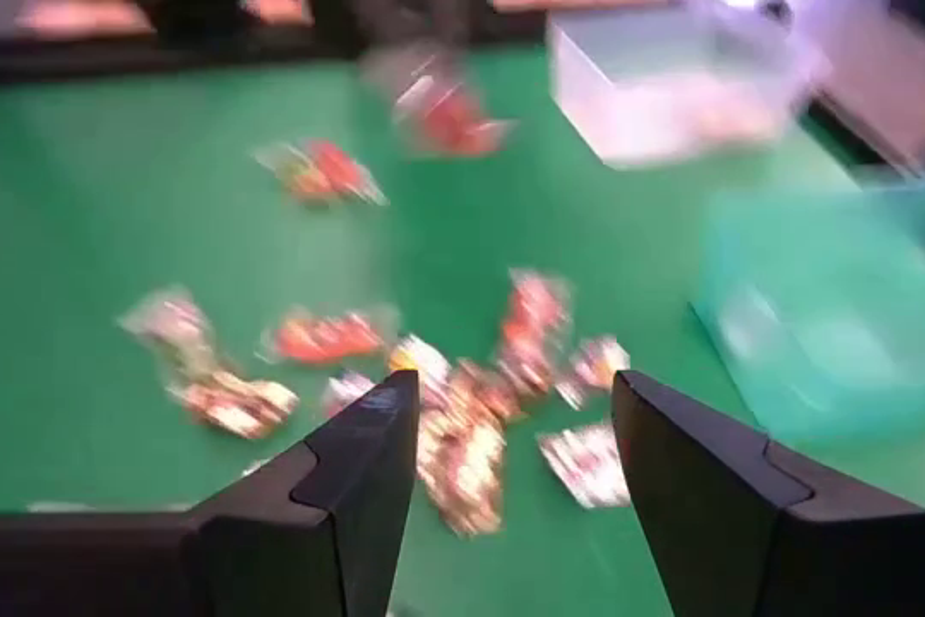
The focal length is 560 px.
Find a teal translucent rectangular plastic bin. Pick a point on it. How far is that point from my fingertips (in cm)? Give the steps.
Where the fingertips would meet: at (531, 403), depth ≈ 10.9 cm
Teal translucent rectangular plastic bin: at (862, 300), depth ≈ 34.3 cm
Forward = object depth − fingertip depth = 34.3 − 10.9 = 23.4 cm
Right of the fingertips ≈ 22.8 cm
Down from the fingertips ≈ -2.3 cm
Straight-line distance = √(forward² + right² + down²) = √(23.4² + 22.8² + (-2.3)²) = 32.8 cm
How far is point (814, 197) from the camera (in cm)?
31.6
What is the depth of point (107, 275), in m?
0.342
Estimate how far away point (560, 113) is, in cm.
47.7
